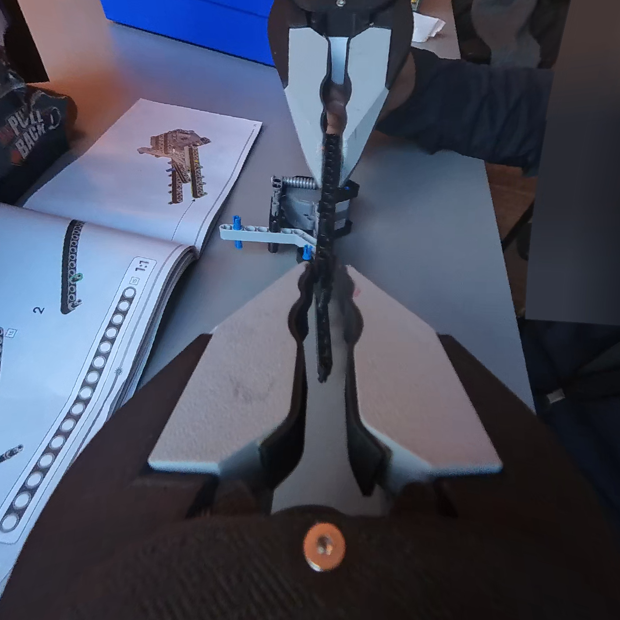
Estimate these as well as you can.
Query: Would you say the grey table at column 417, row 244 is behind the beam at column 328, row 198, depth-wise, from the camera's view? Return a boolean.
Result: true
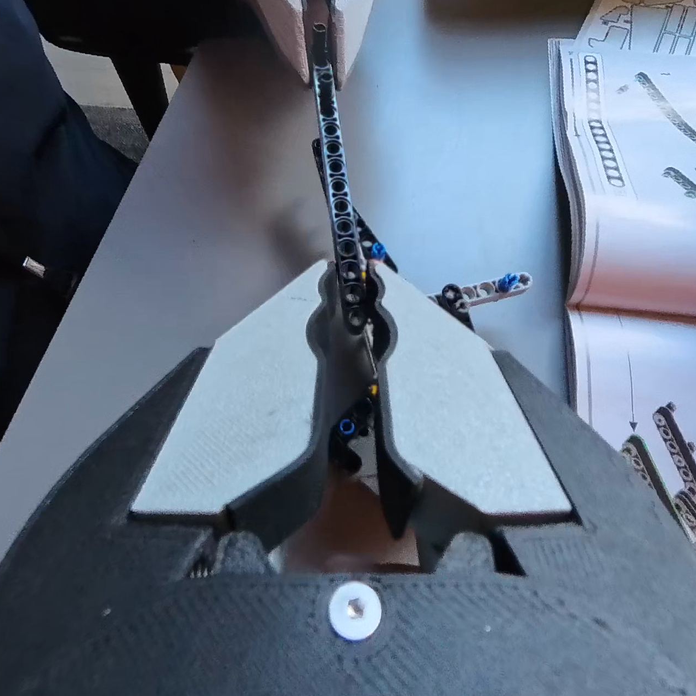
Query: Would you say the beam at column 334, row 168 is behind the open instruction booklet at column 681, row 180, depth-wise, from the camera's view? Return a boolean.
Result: false
